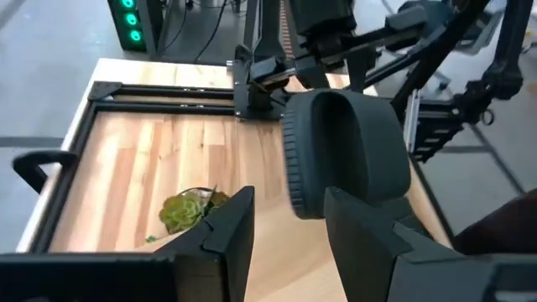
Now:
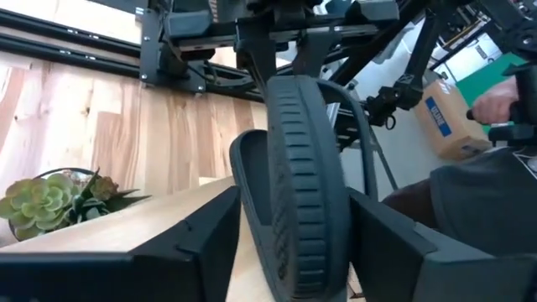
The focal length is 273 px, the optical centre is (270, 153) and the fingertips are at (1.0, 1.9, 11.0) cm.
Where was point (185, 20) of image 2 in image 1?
[261, 65]
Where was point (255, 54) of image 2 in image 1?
[310, 78]
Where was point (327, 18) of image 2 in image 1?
[364, 37]
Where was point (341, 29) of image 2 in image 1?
[383, 41]
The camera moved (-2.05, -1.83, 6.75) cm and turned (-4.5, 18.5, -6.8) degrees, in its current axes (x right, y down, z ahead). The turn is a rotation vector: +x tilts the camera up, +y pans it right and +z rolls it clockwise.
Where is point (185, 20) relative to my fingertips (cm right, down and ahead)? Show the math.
In image 1: (261, 65)
Lens distortion: small
Corrected for the turn = (261, 65) rotated by (4.5, -18.5, 6.8) degrees = (180, 28)
Shift in y = 28 - 20 = 8 px, too small to triangulate
Depth by eye: about 22.8 cm
Right of the camera = (x - centre x) * depth / focal length = (185 - 270) * 22.8 / 273 = -7.1 cm
Down from the camera = (y - centre y) * depth / focal length = (20 - 153) * 22.8 / 273 = -11.1 cm
Offset = (right, down, depth) - fingertips = (-7.1, -11.1, 22.8) - (1.0, 1.9, 11.0) = (-8.1, -13.0, 11.8) cm
If I closed now, would that point be between the fingertips? no
